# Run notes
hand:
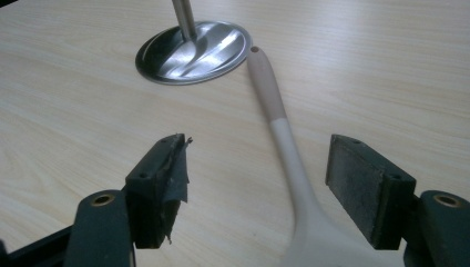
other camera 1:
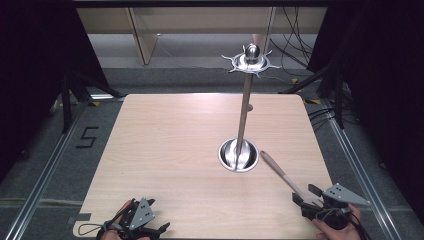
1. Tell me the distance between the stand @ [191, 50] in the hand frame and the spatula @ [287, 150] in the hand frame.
7.2 inches
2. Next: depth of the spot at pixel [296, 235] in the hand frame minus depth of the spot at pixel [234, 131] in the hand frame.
-2.5 inches
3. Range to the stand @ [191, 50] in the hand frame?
11.5 inches
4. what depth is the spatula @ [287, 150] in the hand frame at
7.3 inches
